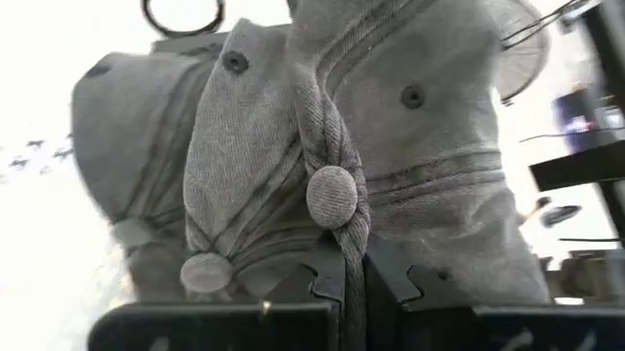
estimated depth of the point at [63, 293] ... 9.8 in
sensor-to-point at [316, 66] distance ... 4.3 in
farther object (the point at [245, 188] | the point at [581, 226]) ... The point at [581, 226]
